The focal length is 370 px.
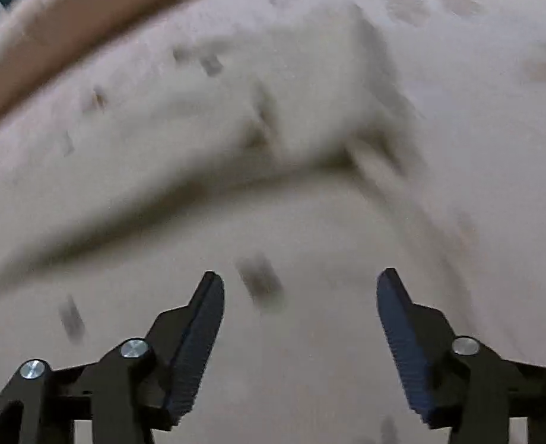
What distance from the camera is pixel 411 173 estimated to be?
0.195 meters

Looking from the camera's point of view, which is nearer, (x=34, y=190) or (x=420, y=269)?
(x=420, y=269)

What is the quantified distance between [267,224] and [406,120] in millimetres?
110

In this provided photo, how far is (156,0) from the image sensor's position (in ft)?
1.828

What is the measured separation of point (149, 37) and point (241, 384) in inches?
19.88

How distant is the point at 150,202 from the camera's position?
26.1cm

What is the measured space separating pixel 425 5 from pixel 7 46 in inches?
31.81

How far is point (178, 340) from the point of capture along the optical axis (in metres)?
0.086

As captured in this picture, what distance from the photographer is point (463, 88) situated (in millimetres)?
210

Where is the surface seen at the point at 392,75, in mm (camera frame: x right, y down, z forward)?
(88, -107, 241)

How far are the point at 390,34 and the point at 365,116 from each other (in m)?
0.123

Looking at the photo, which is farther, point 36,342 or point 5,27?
point 5,27

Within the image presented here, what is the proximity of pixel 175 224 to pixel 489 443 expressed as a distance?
0.219 m

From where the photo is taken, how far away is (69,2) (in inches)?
20.74

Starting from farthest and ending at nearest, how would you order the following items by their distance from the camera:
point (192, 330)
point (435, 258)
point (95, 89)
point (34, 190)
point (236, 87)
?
1. point (95, 89)
2. point (34, 190)
3. point (236, 87)
4. point (435, 258)
5. point (192, 330)

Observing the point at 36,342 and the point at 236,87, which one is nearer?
the point at 36,342

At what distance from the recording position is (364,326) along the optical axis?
0.506 ft

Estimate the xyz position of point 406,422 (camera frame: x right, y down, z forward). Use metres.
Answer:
(0.052, 0.084, 0.125)

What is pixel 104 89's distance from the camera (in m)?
0.429

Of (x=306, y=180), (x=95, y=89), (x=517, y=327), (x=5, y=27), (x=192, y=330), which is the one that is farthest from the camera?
(x=5, y=27)

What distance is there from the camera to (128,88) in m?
0.394

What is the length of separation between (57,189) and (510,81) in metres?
0.421

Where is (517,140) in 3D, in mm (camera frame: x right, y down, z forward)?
(145, -45, 177)
